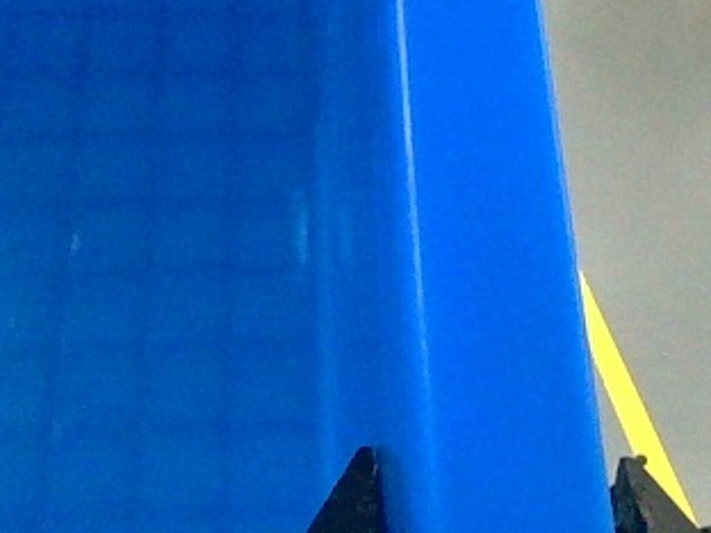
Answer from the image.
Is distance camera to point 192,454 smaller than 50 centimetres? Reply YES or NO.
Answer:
YES
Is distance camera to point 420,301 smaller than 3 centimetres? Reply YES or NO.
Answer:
NO
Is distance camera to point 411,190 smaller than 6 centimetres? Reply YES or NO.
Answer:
NO
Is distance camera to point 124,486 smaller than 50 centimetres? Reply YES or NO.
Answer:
YES
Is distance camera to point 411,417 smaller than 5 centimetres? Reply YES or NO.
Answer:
NO
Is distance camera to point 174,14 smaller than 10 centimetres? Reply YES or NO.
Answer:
NO
